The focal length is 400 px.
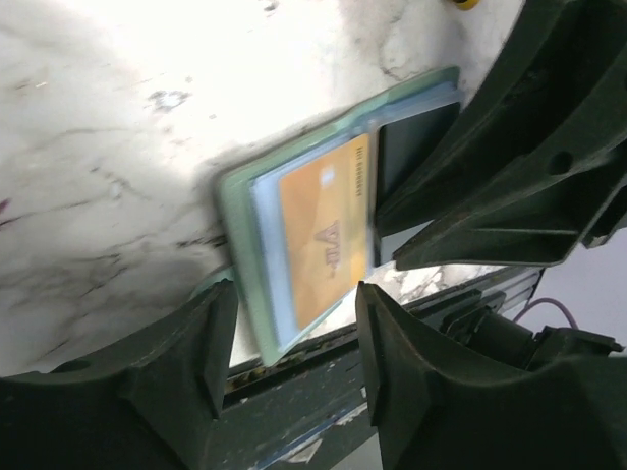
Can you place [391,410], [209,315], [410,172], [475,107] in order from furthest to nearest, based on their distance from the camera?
[410,172] > [475,107] > [209,315] > [391,410]

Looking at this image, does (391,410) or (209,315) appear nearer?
(391,410)

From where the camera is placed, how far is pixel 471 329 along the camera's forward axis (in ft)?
1.498

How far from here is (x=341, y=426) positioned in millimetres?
310

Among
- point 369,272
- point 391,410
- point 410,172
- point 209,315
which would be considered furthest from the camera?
point 369,272

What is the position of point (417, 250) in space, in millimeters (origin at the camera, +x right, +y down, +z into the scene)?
(48, 7, 182)

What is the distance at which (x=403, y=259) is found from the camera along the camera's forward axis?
0.612 feet

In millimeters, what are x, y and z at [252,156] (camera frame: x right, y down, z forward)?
(-22, -29, 147)

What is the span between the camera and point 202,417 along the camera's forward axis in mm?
102

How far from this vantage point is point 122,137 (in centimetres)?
11.2

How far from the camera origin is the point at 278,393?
0.231m

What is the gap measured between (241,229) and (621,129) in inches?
5.19

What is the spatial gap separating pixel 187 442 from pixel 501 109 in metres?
0.171

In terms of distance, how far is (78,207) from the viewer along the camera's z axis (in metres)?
0.110

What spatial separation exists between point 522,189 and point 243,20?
11.8cm

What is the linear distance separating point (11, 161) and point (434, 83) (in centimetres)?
19.2

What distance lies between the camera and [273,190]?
0.150m

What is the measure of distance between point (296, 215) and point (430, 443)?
0.369 feet

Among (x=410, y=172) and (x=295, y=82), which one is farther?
(x=410, y=172)

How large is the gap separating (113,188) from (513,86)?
0.519ft

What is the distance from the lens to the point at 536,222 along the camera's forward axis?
0.574ft

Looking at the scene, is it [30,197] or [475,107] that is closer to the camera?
[30,197]

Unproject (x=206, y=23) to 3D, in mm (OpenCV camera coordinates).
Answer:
(-31, -61, 116)
